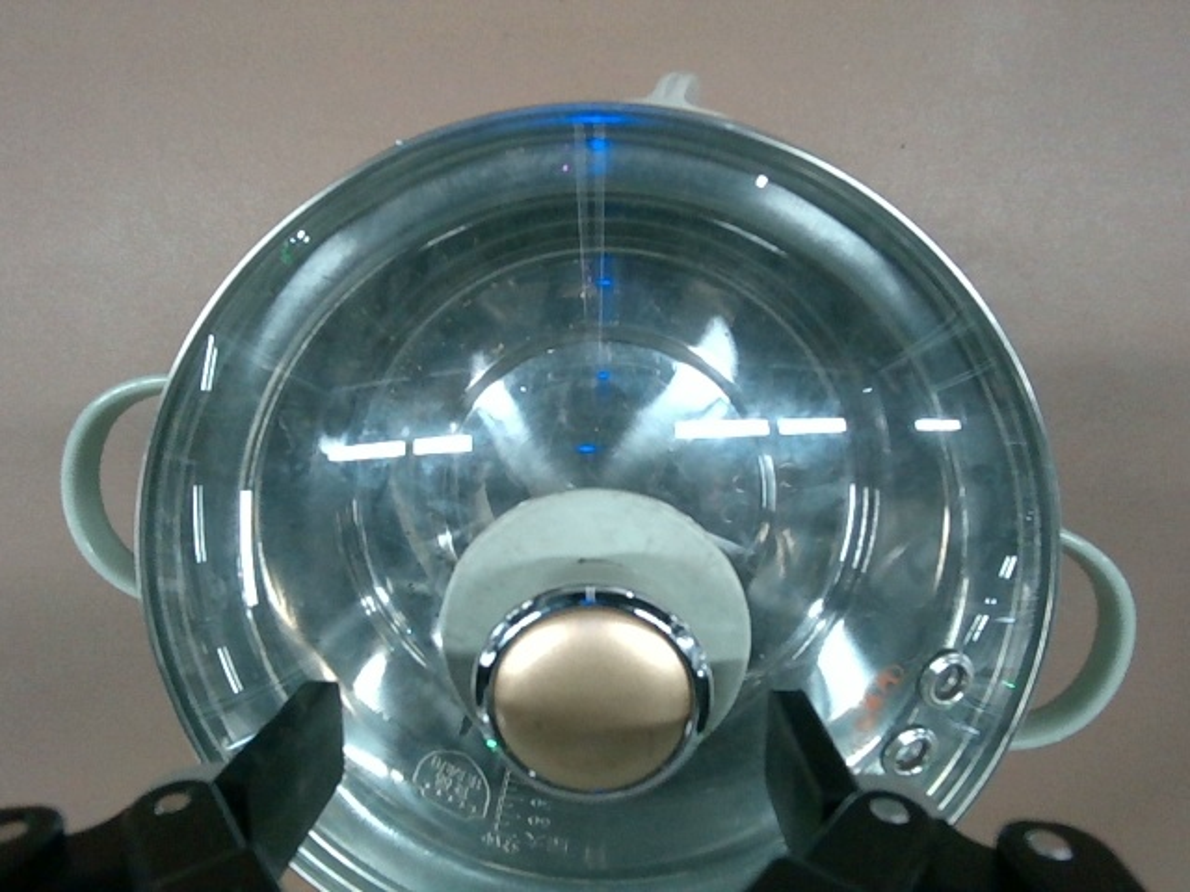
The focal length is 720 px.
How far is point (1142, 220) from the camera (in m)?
0.294
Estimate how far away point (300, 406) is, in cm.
19.7
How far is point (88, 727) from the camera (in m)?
0.358
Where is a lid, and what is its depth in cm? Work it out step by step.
Position in the image: (621, 298)
Edges: (142, 496), (1053, 500)
Size in pixels = √((1053 − 142)² + (500 − 496)²) = 911 px
Real size ≈ 23.2 cm
Distance = focal length × real size ÷ size in pixels = 720 × 23.2 ÷ 911 = 18.3 cm
